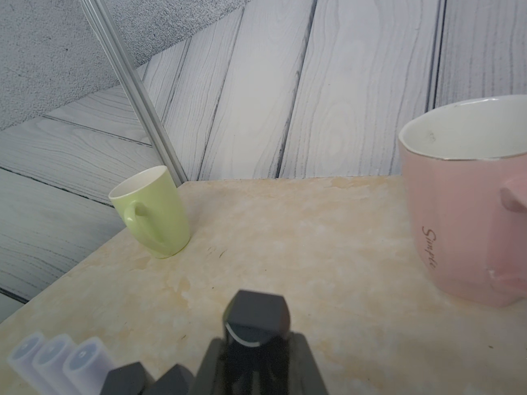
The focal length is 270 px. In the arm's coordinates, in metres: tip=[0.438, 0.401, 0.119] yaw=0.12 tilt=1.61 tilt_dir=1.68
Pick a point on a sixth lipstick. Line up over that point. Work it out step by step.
Sixth lipstick: pixel (256, 318)
Going straight down, the gripper lands at: (251, 343)
Error right in the picture ≈ 0.008 m
Error up in the picture ≈ -0.004 m
Picture right, in the arm's axes = (cos(yaw), sin(yaw)) = (cos(0.12), sin(0.12)) = (0.993, 0.120)
Picture up, in the arm's axes = (-sin(yaw), cos(yaw)) = (-0.120, 0.993)
Move = error right × picture right + error up × picture up = 0.008 × (0.993, 0.120) + (-0.004) × (-0.120, 0.993) = (0.008, -0.003) m
New position = tip + move = (0.438, 0.401) + (0.008, -0.003) = (0.446, 0.398) m
Distance to move = √(0.008² + (-0.003)²) = 0.009 m
Lined up before the move (within 0.02 m)? 0.009 < 0.02, so yes
